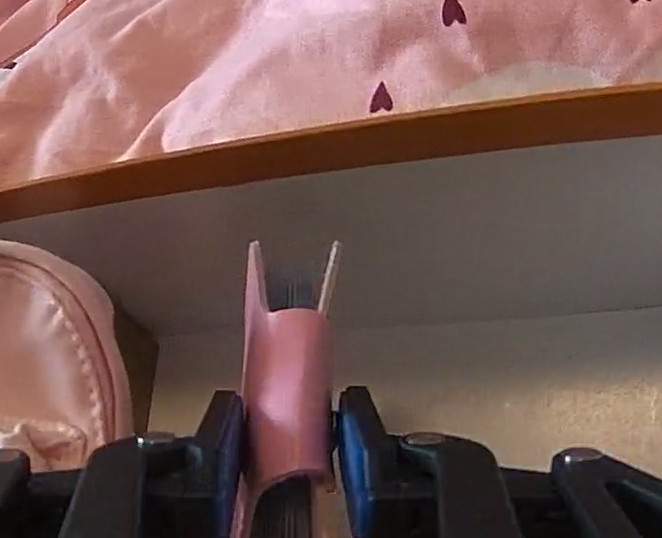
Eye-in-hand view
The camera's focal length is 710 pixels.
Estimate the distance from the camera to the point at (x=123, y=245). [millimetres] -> The point at (x=123, y=245) sits about 232 millimeters away.
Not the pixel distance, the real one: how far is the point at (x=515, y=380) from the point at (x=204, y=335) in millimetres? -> About 127 millimeters apart.
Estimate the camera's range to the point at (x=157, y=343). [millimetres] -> Roughly 300 millimeters.
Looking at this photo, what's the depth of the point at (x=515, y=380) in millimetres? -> The camera is 244 millimeters from the point at (x=515, y=380).
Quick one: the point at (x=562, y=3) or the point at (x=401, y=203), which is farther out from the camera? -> The point at (x=562, y=3) sits farther back.
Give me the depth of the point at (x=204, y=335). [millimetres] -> I'd estimate 294 millimeters.
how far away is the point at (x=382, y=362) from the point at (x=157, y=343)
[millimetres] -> The distance is about 99 millimeters.
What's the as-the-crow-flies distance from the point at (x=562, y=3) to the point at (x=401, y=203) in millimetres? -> ~132 millimeters
